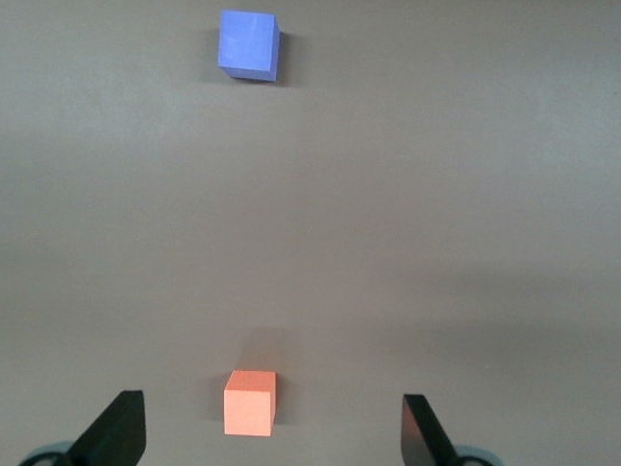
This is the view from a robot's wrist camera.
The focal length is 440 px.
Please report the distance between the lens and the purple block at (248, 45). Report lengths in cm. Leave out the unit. 48.8
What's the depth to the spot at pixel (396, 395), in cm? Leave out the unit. 61.0
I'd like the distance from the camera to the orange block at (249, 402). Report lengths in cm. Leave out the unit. 55.4
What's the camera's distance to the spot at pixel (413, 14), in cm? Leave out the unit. 53.4
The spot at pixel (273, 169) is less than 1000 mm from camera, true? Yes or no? yes
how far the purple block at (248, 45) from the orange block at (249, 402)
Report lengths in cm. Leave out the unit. 43.0
